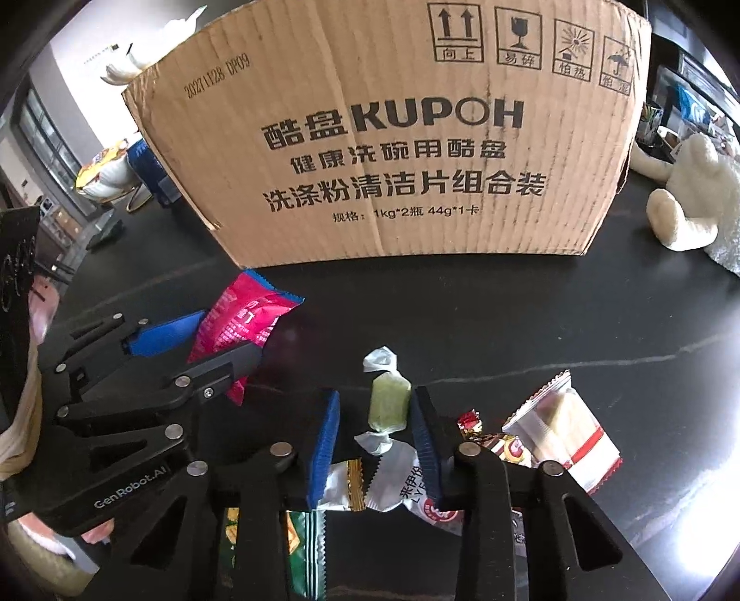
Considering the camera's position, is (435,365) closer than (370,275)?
Yes

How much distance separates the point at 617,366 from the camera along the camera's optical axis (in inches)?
4.40

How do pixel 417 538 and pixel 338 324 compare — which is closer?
pixel 417 538

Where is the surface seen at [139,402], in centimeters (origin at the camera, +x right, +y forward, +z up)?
(-8.9, 7.7, -3.2)

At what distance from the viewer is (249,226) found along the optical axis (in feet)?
0.474

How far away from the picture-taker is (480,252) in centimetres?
16.0

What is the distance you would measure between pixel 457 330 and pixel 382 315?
4.1cm

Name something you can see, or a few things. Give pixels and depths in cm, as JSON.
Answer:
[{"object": "small green candy", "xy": [390, 401], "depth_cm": 11.8}, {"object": "white sachet", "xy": [398, 481], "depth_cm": 10.4}]

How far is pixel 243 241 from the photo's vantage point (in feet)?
0.513

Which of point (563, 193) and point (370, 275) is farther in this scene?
point (370, 275)

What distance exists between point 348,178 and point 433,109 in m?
0.049

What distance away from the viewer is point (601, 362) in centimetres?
11.6

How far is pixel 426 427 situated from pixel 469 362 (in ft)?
0.176

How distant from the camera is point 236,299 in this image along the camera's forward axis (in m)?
0.144

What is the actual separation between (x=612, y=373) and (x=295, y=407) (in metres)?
0.172

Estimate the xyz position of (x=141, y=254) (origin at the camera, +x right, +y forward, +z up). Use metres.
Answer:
(-0.283, 0.254, 0.078)

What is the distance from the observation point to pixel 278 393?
144 mm

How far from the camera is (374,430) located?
0.416 ft
